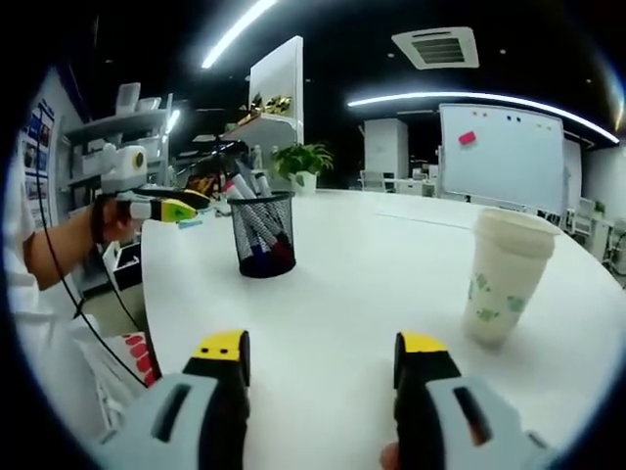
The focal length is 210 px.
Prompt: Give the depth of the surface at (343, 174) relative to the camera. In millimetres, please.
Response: 5607 mm

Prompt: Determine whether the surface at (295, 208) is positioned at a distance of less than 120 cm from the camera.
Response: yes

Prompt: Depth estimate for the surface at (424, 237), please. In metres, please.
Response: 0.377 m

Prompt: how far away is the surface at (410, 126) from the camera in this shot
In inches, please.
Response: 209.8 in

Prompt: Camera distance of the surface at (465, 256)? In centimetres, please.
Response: 27.6 cm

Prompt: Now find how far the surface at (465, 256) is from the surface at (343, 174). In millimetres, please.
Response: 5619 mm

